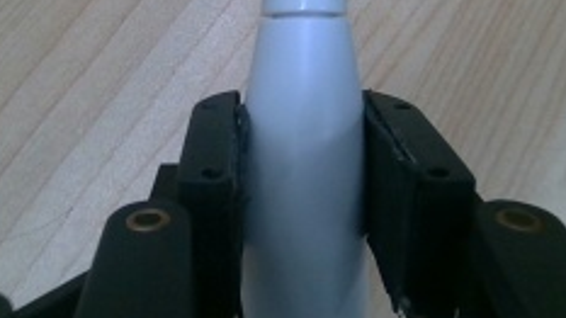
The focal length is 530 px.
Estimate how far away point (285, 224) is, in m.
0.092
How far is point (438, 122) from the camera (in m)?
0.138
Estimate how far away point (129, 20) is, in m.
0.140
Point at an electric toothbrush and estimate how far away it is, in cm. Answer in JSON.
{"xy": [304, 59], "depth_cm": 9.3}
